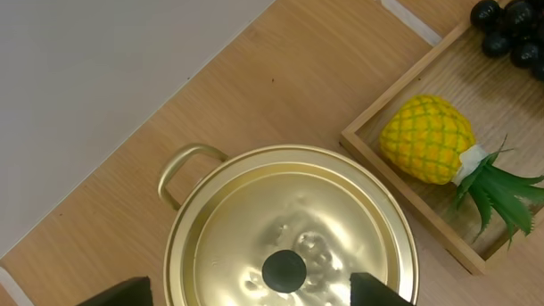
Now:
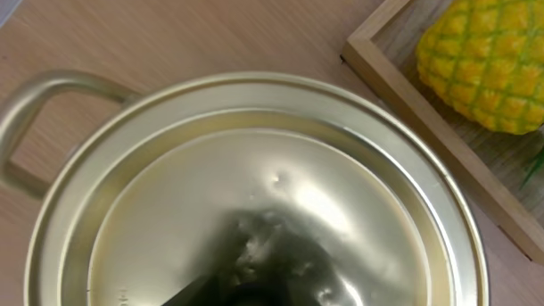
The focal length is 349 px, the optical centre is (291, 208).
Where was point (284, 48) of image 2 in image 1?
[304, 138]
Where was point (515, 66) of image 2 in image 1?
[425, 145]
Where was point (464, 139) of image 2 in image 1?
[416, 191]
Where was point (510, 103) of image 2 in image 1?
[427, 164]
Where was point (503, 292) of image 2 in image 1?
[454, 296]
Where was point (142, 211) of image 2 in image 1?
[225, 216]
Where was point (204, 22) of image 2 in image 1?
[258, 123]
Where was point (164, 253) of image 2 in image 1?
[234, 239]
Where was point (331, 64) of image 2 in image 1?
[333, 146]
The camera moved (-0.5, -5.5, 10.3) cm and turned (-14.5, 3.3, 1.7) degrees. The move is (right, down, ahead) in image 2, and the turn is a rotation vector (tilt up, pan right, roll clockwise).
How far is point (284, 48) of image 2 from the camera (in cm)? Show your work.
Same point in image 1: (304, 138)
Lens distortion: small
Corrected for the turn = (304, 138) rotated by (14.5, -3.3, -1.7) degrees = (280, 39)
Shift in y = 39 - 48 = -9 px, too small to triangulate
Estimated depth ≈ 18.9 cm
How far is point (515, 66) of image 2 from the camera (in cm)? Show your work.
Same point in image 1: (425, 145)
Lens distortion: small
Corrected for the turn = (425, 145) rotated by (14.5, -3.3, -1.7) degrees = (409, 46)
Shift in x = 409 - 515 = -106 px
Pixels from centre = 409 - 291 = 118 px
Depth = (focal length × move right - pixels from centre × move ahead) / shift = (349 × (-0.5) - 118 × 10.3) / (-106) = (-174.5 - 1215.4) / (-106) = -1389.9 / (-106) = 13.1 cm
